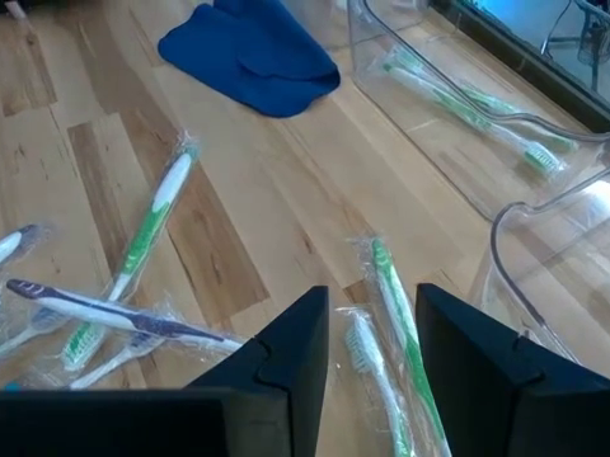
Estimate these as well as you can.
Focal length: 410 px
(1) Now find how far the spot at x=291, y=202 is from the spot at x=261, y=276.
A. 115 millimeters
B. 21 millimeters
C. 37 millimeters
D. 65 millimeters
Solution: D. 65 millimeters
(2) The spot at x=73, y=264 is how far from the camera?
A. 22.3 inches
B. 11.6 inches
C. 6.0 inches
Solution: B. 11.6 inches
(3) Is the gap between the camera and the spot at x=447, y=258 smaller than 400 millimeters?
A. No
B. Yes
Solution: B. Yes
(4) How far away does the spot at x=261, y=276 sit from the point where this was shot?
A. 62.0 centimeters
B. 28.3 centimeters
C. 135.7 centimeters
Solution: B. 28.3 centimeters
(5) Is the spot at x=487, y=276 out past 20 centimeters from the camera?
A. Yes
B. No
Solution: A. Yes
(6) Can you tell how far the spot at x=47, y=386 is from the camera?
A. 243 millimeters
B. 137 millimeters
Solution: A. 243 millimeters
